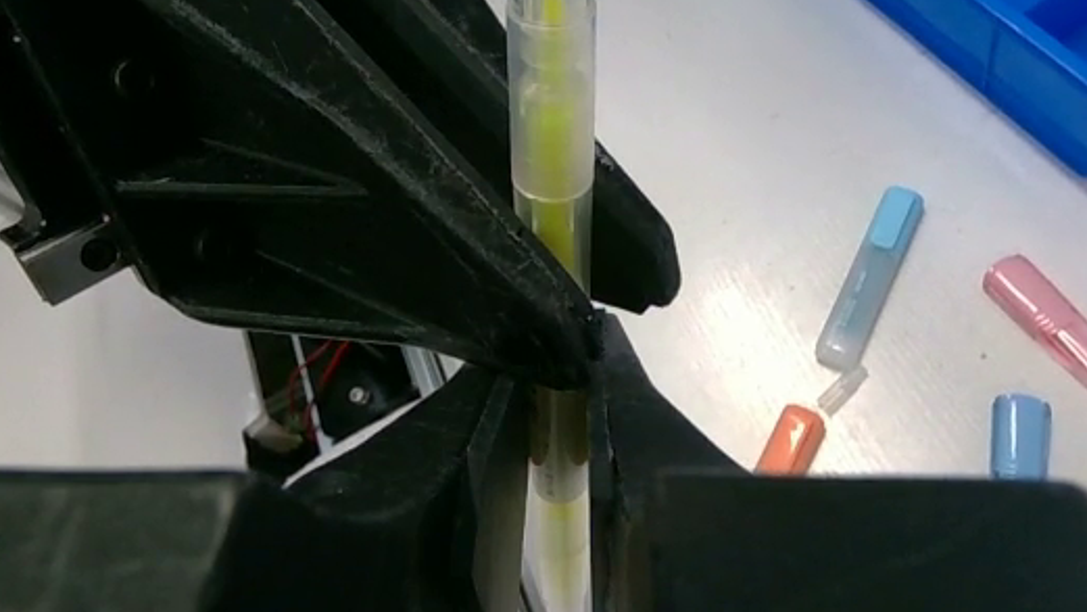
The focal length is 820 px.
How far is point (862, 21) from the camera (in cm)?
57.8
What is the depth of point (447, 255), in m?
0.110
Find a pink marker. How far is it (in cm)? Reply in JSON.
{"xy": [1017, 285], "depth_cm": 44.7}
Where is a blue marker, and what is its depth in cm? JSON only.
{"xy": [846, 337], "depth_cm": 46.5}
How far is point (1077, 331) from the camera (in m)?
0.428
